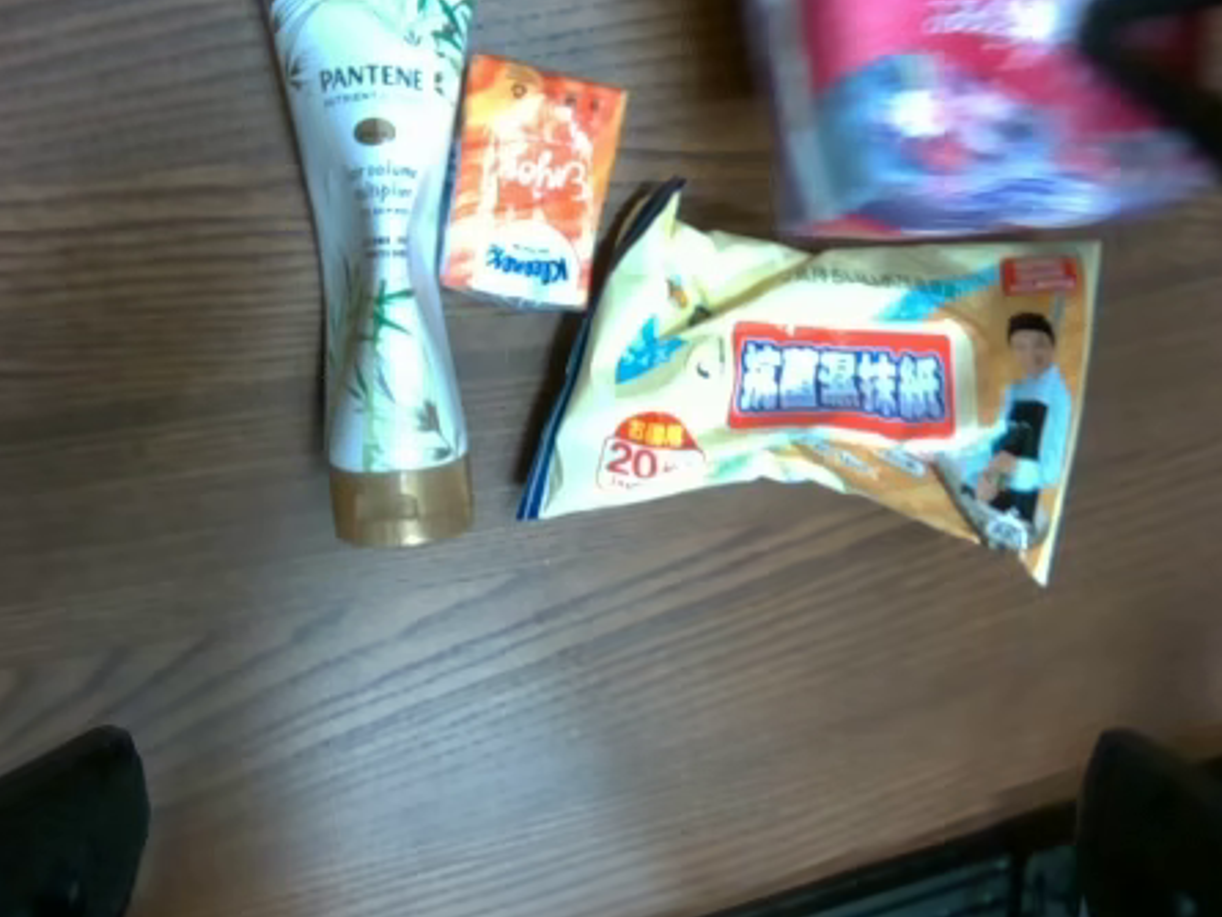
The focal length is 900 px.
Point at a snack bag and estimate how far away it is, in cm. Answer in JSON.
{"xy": [858, 369], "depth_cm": 33.0}
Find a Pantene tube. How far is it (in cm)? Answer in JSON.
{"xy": [369, 26], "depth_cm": 26.0}
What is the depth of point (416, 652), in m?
0.36
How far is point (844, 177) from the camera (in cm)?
27.0
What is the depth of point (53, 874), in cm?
7.5
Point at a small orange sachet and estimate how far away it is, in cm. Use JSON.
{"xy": [542, 116], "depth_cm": 28.9}
